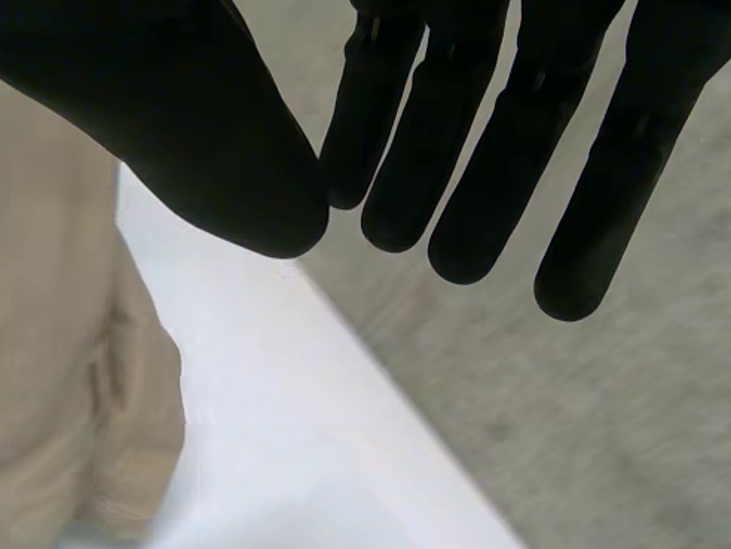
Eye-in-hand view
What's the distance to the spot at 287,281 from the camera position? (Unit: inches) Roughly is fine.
31

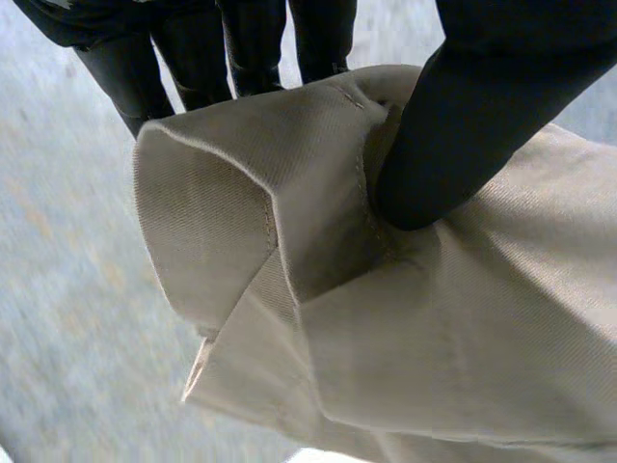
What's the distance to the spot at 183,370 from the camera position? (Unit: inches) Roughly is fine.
32

